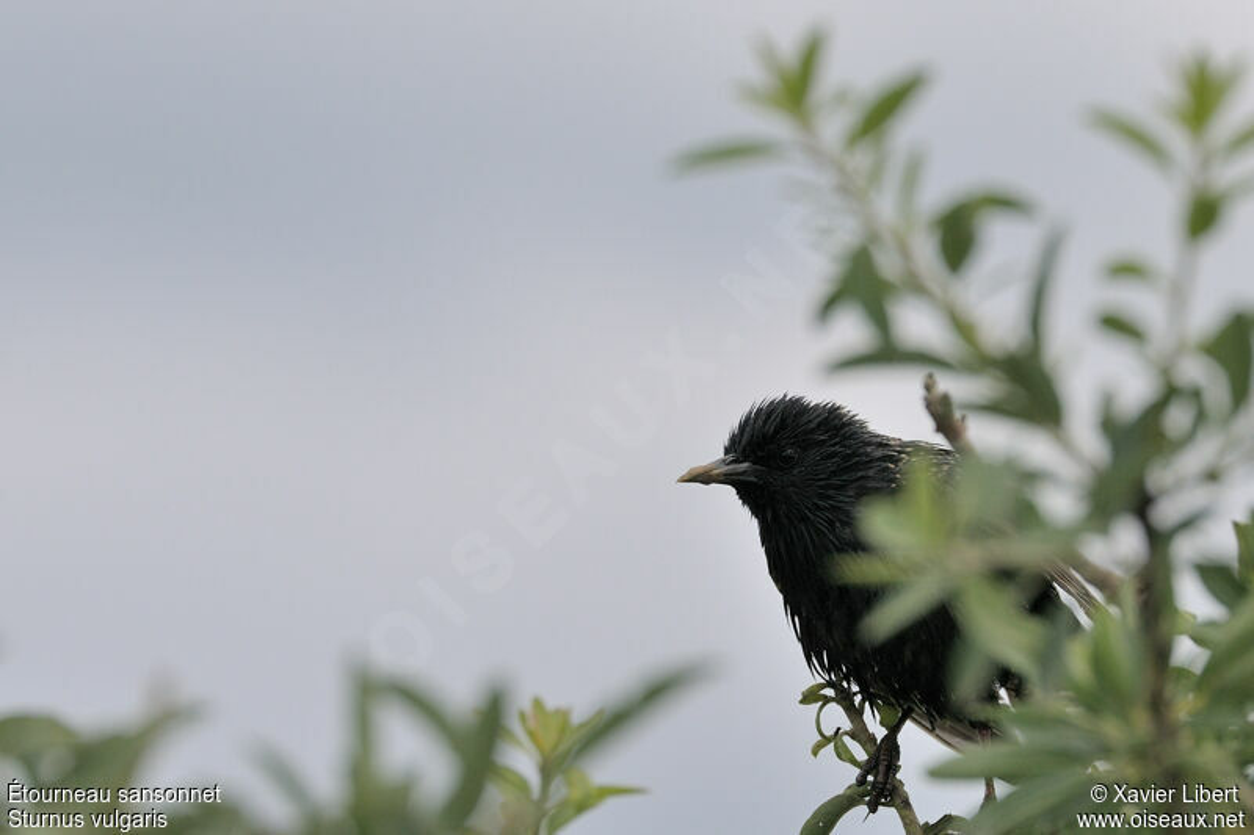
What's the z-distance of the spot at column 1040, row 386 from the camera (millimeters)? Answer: approximately 318 mm
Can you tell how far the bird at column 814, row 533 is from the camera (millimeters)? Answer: approximately 751 mm
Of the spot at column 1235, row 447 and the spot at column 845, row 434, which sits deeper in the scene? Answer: the spot at column 845, row 434
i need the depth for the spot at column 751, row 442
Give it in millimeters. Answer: approximately 792 mm
